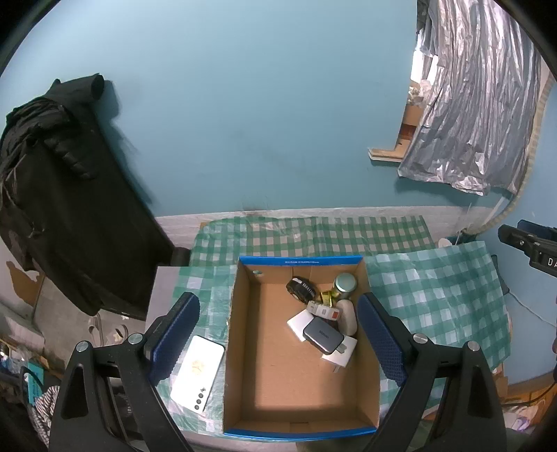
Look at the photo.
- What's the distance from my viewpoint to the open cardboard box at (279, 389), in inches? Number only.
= 12.5
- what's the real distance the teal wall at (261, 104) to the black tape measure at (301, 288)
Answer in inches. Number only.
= 21.2
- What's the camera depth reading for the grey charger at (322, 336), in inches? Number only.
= 12.6
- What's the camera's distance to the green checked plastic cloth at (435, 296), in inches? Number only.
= 15.6
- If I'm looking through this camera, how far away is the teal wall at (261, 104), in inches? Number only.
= 22.4
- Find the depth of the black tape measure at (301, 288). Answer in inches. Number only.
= 15.2
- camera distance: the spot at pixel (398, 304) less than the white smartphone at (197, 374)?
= No.
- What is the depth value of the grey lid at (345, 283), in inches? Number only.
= 14.8
